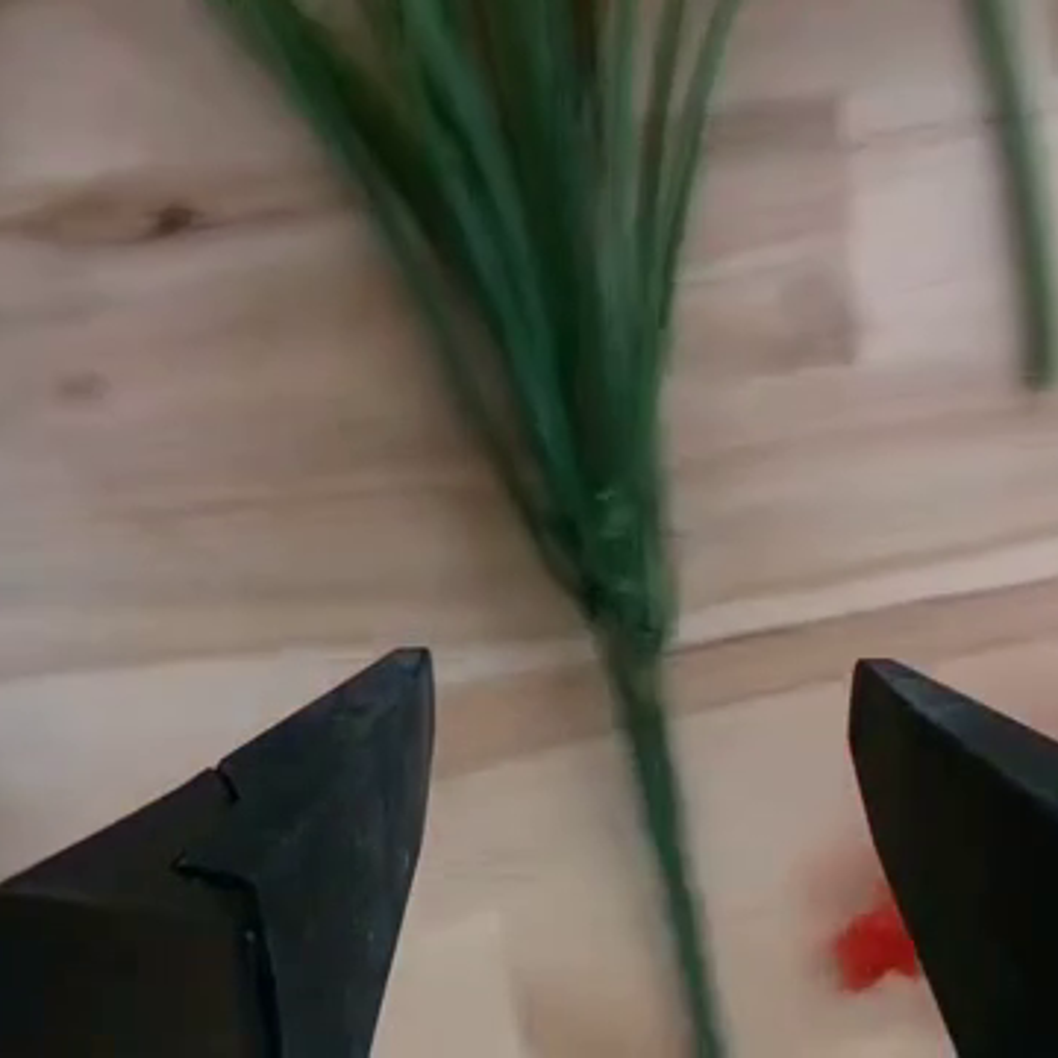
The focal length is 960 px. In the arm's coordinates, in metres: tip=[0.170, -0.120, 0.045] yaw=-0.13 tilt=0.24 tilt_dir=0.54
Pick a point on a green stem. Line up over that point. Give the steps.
Green stem: at (1015, 142)
Going straight down, the gripper lands at: (554, 571)
Gap right in the picture ≈ 0.086 m
Gap up in the picture ≈ 0.076 m
Picture right, in the arm's axes = (cos(yaw), sin(yaw)) = (cos(-0.13), sin(-0.13)) = (0.992, -0.130)
Picture up, in the arm's axes = (-sin(yaw), cos(yaw)) = (0.130, 0.992)
Move = gap right · picture right + gap up · picture up = 0.086 · (0.992, -0.130) + 0.076 · (0.130, 0.992) = (0.095, 0.064) m
New position = tip + move = (0.170, -0.120) + (0.095, 0.064) = (0.265, -0.056) m
Distance to move = √(0.095² + 0.064²) = 0.115 m
Already lined up (within 0.02 m)? 0.115 ≥ 0.02, so no
